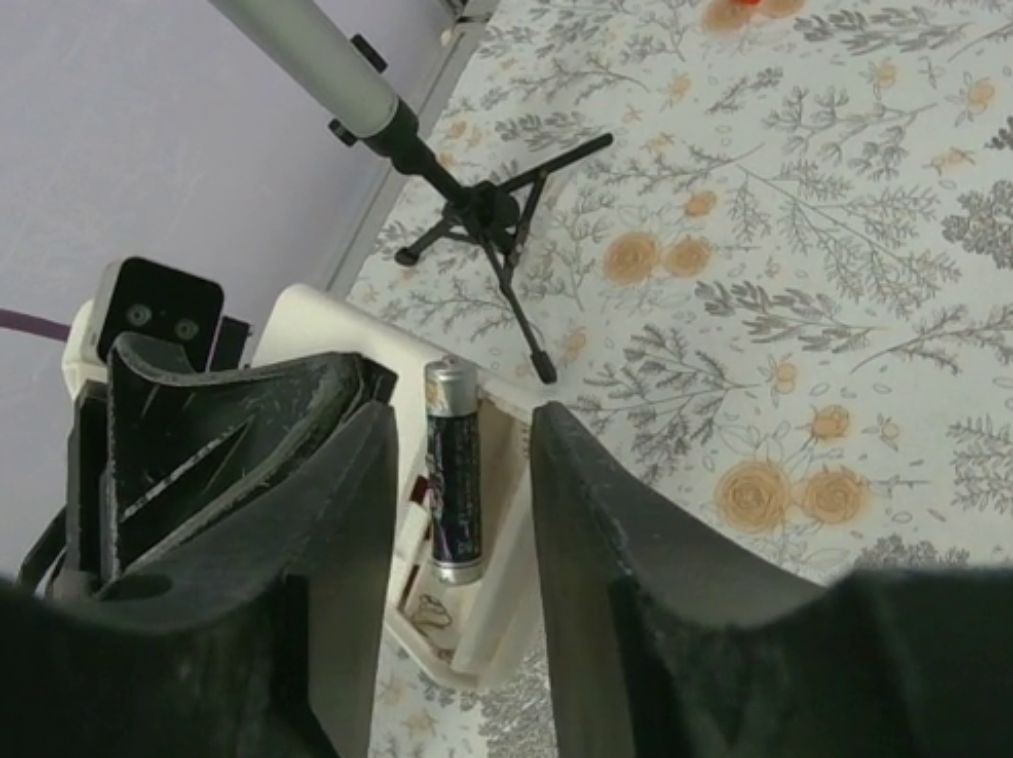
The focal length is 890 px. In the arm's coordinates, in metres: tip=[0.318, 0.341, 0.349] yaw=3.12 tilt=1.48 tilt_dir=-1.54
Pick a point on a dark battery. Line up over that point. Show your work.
Dark battery: at (448, 376)
Spot straight below the gripper: (913, 716)
Gap right in the picture ≈ -0.006 m
Gap up in the picture ≈ 0.013 m
Picture right, in the arm's axes = (cos(yaw), sin(yaw)) = (cos(3.12), sin(3.12)) = (-1.000, 0.022)
Picture up, in the arm's axes = (-sin(yaw), cos(yaw)) = (-0.022, -1.000)
Move = gap right × picture right + gap up × picture up = -0.006 × (-1.000, 0.022) + 0.013 × (-0.022, -1.000) = (0.006, -0.013) m
Target = tip + move = (0.318, 0.341) + (0.006, -0.013) = (0.324, 0.328) m
Distance to move = √(0.006² + (-0.013)²) = 0.014 m
Lined up to begin with (within 0.02 m)? 0.014 < 0.02, so yes
